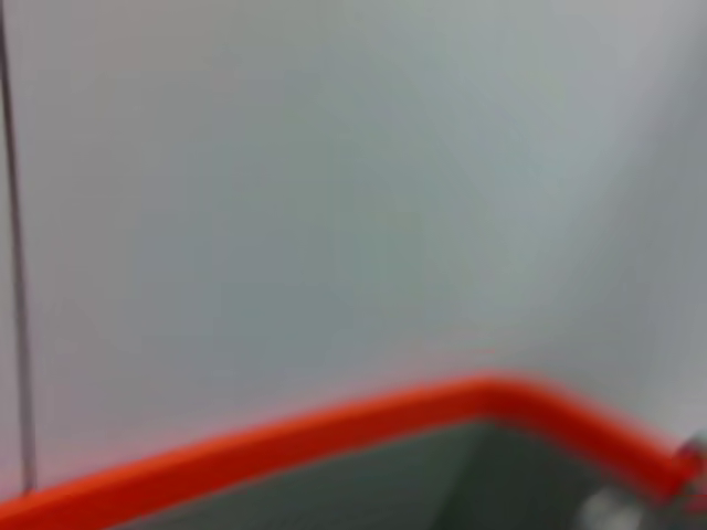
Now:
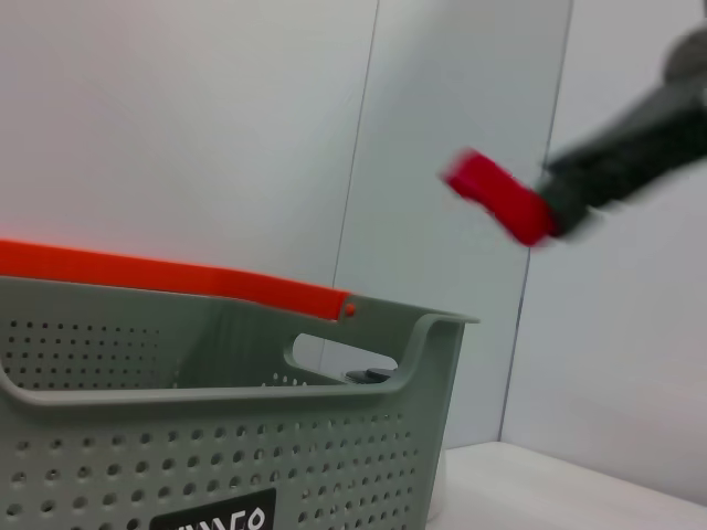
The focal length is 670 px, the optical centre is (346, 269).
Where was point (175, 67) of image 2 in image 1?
[415, 142]
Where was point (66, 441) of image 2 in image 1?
out of view
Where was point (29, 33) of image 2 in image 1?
[227, 165]
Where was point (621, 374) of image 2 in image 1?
out of view
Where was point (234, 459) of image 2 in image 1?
out of view
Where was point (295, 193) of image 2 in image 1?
[557, 252]
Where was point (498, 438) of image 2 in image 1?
out of view
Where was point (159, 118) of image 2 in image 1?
[395, 218]
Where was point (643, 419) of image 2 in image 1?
out of view
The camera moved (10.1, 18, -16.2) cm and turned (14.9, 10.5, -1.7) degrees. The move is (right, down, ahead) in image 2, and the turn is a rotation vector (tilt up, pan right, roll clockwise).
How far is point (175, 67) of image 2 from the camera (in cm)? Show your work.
In image 1: (415, 142)
Lens distortion: small
Without the rotation = (415, 142) rotated by (-14.9, -10.5, 1.7) degrees = (292, 319)
Parallax in y = 319 − 67 = 252 px
Pixels from centre = 319 − 269 = 50 px
Depth = (focal length × move down − pixels from centre × move ahead) / parallax = (670 × 18 − 50 × (-16.2)) / 252 = (12060 − (-810)) / 252 = 12870 / 252 = 51.1 cm
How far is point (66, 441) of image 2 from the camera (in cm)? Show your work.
In image 1: out of view, so can't triangulate
Depth ≈ 22.0 cm
